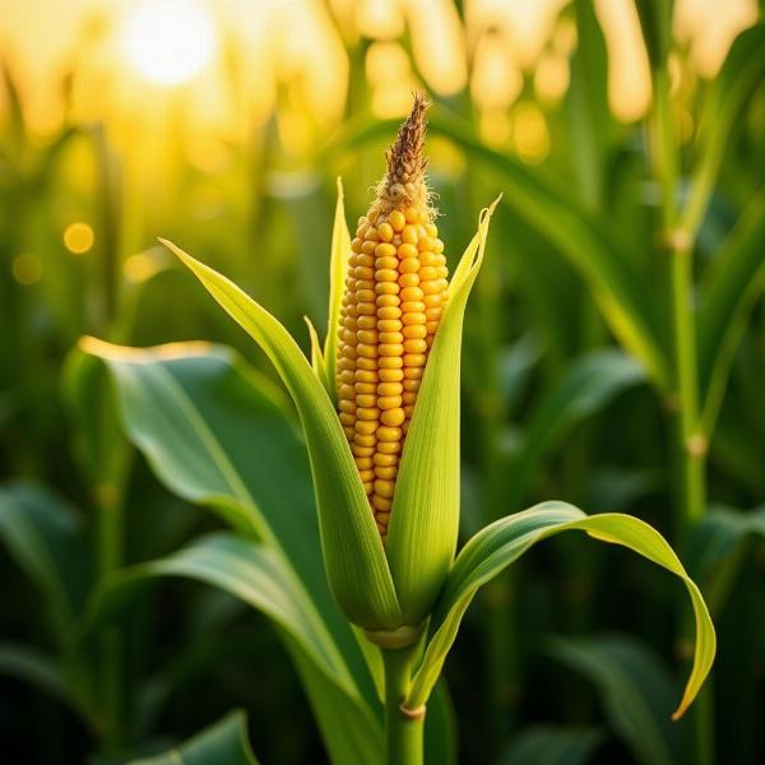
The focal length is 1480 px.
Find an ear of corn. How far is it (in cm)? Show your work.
Pixel: (392, 408)
Opposite edges: (388, 645), (418, 98)
Size in pixels = √((418 - 388)² + (645 - 98)²) = 548 px
True size ≈ 23.0 cm
Depth = focal length · true size / size in pixels = 1480 · 23.0 / 548 = 62.1 cm
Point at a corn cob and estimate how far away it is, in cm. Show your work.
Pixel: (390, 316)
Opposite edges: (383, 538), (417, 94)
Size in pixels = √((417 - 383)² + (538 - 94)²) = 445 px
True size ≈ 18.4 cm
Depth = focal length · true size / size in pixels = 1480 · 18.4 / 445 = 61.2 cm
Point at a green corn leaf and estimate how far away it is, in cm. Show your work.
Pixel: (432, 459)
Opposite edges: (409, 624), (482, 214)
Size in pixels = √((482 - 409)² + (624 - 214)²) = 416 px
True size ≈ 17.6 cm
Depth = focal length · true size / size in pixels = 1480 · 17.6 / 416 = 62.6 cm
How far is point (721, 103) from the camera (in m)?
0.924
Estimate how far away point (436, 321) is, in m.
0.620
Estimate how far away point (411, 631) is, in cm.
65.7
